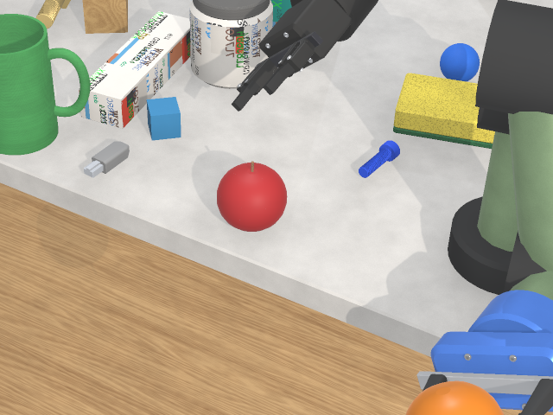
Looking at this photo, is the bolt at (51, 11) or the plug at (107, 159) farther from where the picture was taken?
the bolt
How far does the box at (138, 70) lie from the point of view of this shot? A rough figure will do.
around 114 cm
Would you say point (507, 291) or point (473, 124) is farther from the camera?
point (473, 124)
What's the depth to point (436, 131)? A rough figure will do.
around 111 cm
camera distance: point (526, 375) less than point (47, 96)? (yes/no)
yes
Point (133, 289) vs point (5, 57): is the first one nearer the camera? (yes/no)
no
